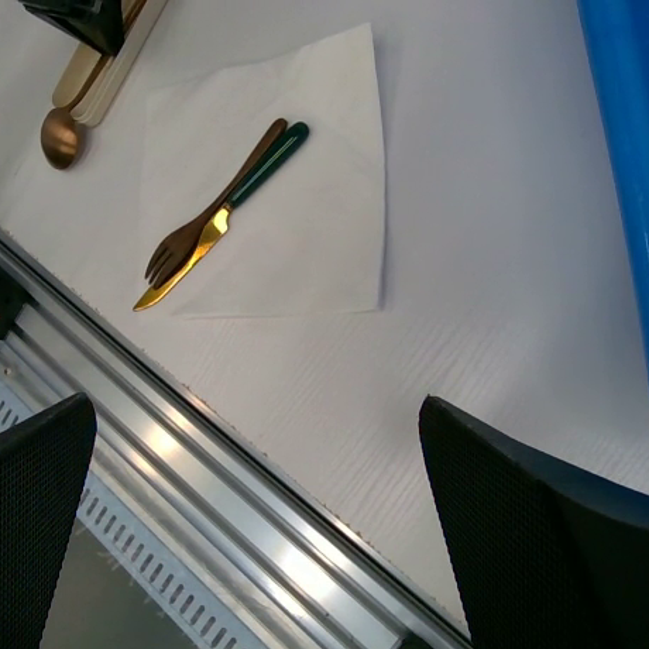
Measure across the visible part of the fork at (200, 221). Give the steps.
Actual span ≈ 15.6 cm
Endpoints: (148, 279), (284, 132)
Span in the image = √((284 - 148)² + (279 - 132)²) = 200 px
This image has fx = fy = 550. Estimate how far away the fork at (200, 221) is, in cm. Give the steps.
Depth = focal length · actual span / span in the image = 550 · 15.6 / 200 = 42.9 cm
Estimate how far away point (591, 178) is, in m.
0.334
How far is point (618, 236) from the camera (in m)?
0.326
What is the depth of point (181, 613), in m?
0.412
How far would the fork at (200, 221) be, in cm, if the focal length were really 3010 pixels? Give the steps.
Depth = focal length · actual span / span in the image = 3010 · 15.6 / 200 = 234.8 cm
